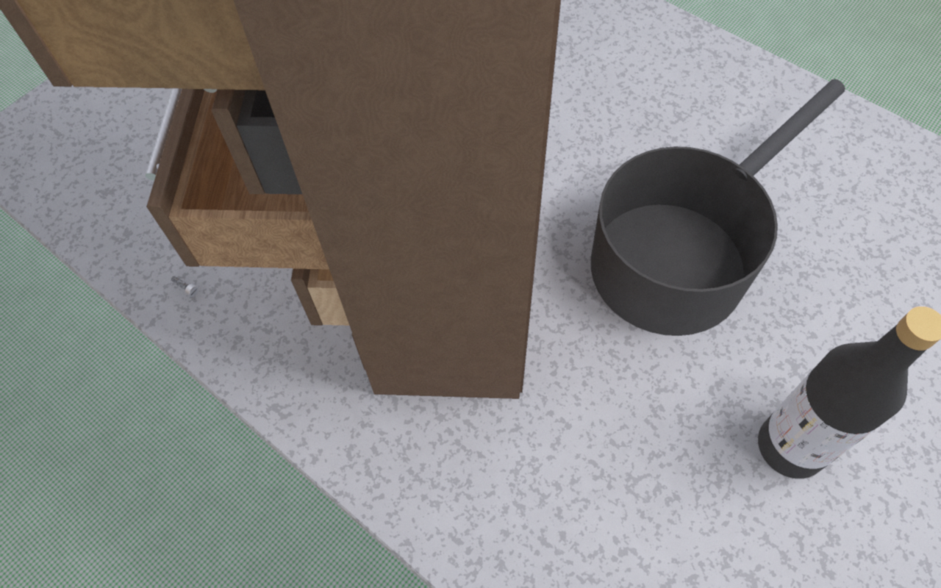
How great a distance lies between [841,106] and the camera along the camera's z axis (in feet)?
3.591

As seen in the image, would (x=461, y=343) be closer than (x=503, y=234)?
No

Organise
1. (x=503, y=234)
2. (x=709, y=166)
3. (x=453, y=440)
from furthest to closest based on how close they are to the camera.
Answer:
(x=709, y=166) → (x=453, y=440) → (x=503, y=234)

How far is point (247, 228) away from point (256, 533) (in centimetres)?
108.9

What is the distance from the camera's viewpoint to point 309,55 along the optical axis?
1.434 ft

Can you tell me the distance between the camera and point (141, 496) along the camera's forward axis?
1.598m

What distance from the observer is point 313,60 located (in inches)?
17.35

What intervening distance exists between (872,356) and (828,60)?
1.796 m

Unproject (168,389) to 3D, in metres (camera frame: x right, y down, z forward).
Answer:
(-0.675, 0.214, 1.713)

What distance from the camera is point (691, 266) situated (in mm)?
966

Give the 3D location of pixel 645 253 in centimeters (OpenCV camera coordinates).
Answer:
(22.4, -5.2, 97.7)

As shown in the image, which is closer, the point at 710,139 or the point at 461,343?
the point at 461,343

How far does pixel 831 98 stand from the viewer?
0.921m

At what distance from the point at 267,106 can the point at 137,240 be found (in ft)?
1.734

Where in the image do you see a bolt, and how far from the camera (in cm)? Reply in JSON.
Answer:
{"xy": [188, 288], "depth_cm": 95.5}

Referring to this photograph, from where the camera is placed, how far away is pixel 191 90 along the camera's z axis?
26.67 inches

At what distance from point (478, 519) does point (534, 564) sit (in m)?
0.075

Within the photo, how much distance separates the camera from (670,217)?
100.3 cm
